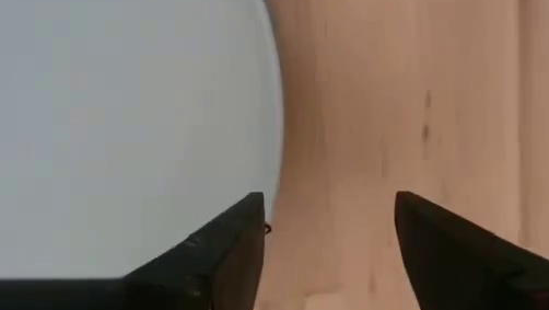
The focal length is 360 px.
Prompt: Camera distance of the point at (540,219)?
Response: The camera is 16 centimeters from the point at (540,219).

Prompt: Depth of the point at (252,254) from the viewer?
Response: That's 9 centimeters.

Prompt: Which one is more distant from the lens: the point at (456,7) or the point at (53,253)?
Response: The point at (53,253), by depth.

